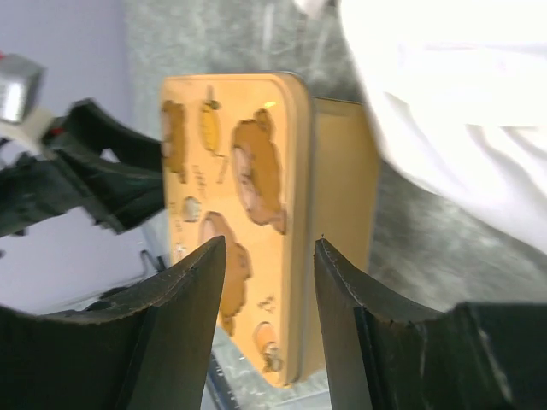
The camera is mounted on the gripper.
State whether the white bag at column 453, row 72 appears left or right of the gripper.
right

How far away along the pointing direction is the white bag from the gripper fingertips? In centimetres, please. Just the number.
2.4

